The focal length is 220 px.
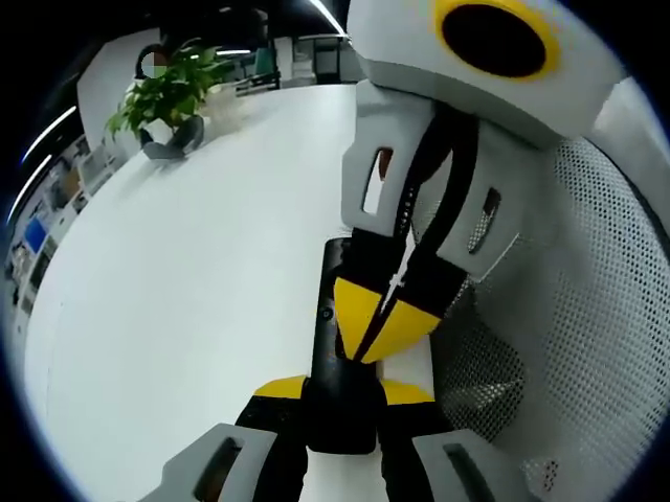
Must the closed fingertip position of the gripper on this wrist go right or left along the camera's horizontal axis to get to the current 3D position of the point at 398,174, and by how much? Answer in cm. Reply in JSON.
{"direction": "right", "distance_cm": 2.4}

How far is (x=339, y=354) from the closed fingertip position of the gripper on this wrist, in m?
0.012

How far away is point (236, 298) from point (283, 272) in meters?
0.047

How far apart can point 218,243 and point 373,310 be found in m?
0.181

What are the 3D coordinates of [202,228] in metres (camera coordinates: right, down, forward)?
(-0.169, -0.049, 0.219)

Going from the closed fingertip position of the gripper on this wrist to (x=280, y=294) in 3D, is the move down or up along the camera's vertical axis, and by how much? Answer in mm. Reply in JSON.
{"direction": "up", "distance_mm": 31}

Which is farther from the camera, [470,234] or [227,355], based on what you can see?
[227,355]

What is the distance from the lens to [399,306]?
0.348ft

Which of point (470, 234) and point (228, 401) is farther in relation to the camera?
point (228, 401)

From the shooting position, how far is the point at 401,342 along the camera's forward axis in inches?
4.52

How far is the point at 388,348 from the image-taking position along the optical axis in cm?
11.9

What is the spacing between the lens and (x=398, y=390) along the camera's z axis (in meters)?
0.093

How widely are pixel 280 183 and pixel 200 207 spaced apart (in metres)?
0.116

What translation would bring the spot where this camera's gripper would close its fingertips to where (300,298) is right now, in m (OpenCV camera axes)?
(-0.032, -0.028, 0.045)

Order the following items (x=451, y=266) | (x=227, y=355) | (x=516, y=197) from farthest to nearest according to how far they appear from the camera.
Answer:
(x=227, y=355) > (x=451, y=266) > (x=516, y=197)

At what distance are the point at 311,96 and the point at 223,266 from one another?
86.8 cm

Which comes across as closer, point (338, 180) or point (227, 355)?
point (227, 355)

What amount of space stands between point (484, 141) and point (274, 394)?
0.454 ft

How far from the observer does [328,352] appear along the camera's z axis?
5.37 inches

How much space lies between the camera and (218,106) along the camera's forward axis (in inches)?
14.46

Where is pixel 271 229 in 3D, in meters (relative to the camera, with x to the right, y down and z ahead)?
(-0.075, -0.041, 0.214)

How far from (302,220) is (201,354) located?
160mm

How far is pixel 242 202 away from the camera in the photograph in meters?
0.244

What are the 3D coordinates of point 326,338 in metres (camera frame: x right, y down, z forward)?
(-0.013, 0.046, 0.143)

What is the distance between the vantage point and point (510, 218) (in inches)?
2.77

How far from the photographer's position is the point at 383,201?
0.295 ft

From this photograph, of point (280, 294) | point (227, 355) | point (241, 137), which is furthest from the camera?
point (241, 137)
